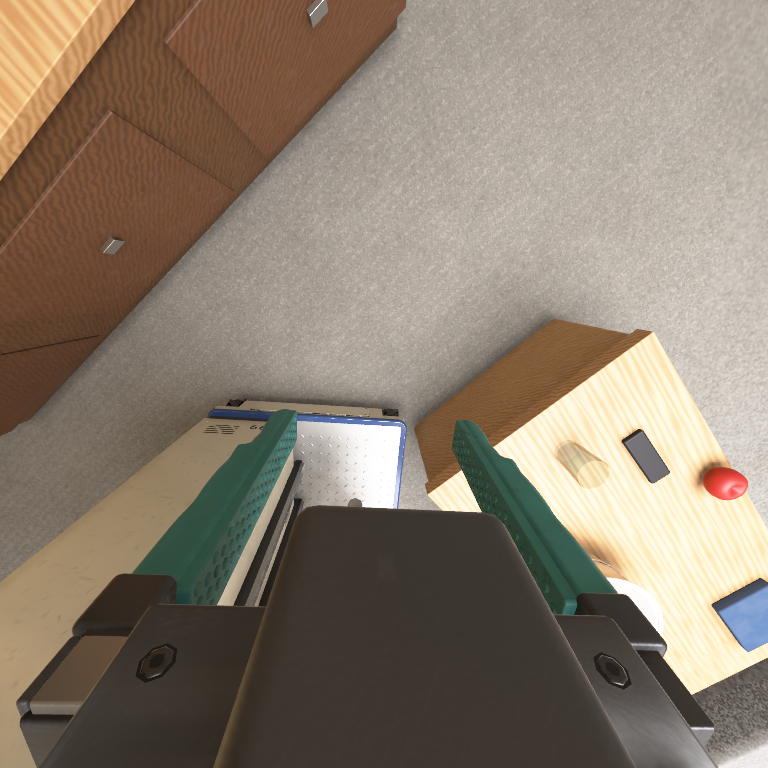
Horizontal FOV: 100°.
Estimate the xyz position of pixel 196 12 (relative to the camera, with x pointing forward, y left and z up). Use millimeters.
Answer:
(436, 255, 504)

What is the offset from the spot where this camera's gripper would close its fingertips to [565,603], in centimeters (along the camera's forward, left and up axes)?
(-9.5, -4.5, -2.5)

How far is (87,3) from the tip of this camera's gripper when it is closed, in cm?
57.3

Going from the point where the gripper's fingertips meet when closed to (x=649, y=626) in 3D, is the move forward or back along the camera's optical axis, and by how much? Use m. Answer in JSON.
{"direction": "back", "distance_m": 0.101}

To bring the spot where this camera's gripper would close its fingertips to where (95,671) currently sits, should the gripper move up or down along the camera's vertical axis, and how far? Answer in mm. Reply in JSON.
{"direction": "down", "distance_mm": 22}

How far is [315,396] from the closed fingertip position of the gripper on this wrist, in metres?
0.97

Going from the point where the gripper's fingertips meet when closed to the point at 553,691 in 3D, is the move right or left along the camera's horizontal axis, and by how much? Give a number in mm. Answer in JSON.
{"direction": "right", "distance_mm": 18}

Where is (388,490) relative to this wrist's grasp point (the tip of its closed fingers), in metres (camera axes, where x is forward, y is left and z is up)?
(0.878, -0.019, -0.323)

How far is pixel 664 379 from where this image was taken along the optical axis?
0.70 meters

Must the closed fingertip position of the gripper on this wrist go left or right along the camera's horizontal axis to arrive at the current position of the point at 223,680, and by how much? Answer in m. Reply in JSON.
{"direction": "left", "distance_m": 0.018}

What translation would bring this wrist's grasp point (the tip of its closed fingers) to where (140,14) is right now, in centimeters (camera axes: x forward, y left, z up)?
(23.0, 29.7, 48.0)

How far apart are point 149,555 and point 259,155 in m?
1.02

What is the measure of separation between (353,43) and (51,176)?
0.68 metres

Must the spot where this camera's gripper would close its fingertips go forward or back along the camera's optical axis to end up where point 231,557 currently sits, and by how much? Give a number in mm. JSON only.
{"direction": "back", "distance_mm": 79}

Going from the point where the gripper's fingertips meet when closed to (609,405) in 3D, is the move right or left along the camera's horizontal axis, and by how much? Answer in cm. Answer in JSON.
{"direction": "right", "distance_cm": 50.5}

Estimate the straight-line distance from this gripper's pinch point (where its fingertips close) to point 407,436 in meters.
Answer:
1.02

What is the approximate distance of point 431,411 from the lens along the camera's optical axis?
3.738 ft

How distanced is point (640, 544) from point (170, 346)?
1.48 m

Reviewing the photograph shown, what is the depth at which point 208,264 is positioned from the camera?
0.97 meters

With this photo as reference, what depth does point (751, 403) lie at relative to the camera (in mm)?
1169
